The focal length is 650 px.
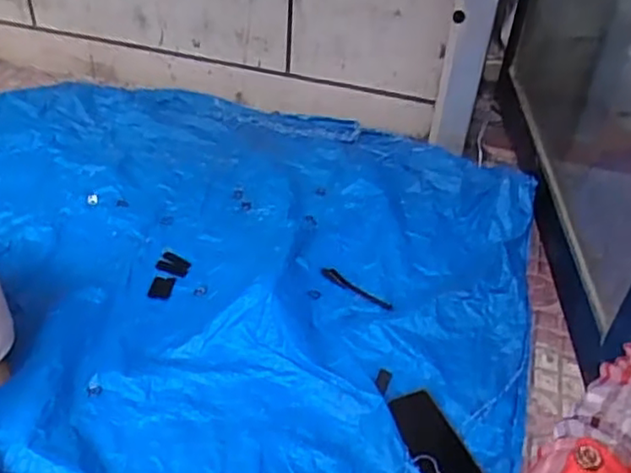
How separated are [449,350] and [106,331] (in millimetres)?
541

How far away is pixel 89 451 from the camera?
87.1cm

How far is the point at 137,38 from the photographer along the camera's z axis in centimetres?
150.9

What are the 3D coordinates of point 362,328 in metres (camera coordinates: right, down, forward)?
(0.075, 0.147, 1.055)

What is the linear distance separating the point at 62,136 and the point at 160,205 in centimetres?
29.7

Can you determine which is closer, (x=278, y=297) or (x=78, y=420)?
(x=78, y=420)

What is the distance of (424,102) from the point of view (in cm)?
147.1

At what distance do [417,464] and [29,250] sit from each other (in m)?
0.754

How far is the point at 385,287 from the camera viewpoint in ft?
3.717

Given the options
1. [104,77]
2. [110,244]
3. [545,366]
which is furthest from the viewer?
[104,77]

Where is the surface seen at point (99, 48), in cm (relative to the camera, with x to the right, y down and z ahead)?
(-52.7, -45.8, 156.7)

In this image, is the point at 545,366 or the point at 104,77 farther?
the point at 104,77

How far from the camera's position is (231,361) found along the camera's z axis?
3.256 ft

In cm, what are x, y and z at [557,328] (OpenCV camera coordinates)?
(40.3, 15.4, 110.5)

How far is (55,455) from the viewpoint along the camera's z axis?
0.842 metres

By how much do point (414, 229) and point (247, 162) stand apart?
0.383 meters

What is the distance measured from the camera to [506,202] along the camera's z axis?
1.200 metres

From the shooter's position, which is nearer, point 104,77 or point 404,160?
point 404,160

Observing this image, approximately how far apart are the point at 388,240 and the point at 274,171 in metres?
0.293

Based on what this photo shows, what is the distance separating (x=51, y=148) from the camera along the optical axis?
4.362 feet

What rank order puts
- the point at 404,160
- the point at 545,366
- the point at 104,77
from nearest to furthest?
the point at 545,366 → the point at 404,160 → the point at 104,77

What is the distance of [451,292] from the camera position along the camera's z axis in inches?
43.19

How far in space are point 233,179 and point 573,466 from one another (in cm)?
110.6
